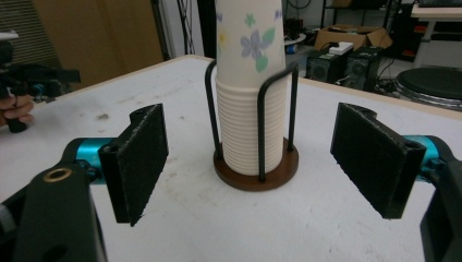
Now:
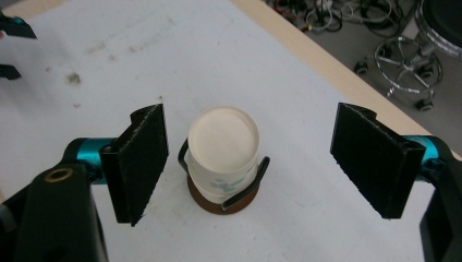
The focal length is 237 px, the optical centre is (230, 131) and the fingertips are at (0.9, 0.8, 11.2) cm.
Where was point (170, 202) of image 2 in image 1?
[194, 188]
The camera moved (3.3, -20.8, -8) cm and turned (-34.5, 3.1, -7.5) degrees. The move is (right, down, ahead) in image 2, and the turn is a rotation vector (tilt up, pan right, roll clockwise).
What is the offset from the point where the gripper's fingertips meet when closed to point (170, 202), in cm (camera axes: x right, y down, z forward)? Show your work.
Match in image 1: (194, 188)
Lens distortion: small
With the camera's turn undone = (194, 188) rotated by (34.5, -3.1, 7.5) degrees = (181, 34)
Disparity in y = 34 - 202 = -168 px
Pixels from centre = 34 - 131 = -97 px
Depth = (focal length * move down - pixels from centre * move ahead) / disparity = (237 * (-20.8) - (-97) * (-8)) / (-168) = (-4929.6 - 776) / (-168) = -5705.6 / (-168) = 34.0 cm
Right of the camera = (x - centre x) * depth / focal length = (170 - 230) * 34.0 / 237 = -8.6 cm
Down from the camera = (y - centre y) * depth / focal length = (202 - 131) * 34.0 / 237 = 10.2 cm
From the fingertips = (right, down, depth) - fingertips = (-8.6, 10.2, 34.0) - (0.9, 0.8, 11.2) = (-9.5, 9.4, 22.8) cm
Would the fingertips close on that exact spot? no
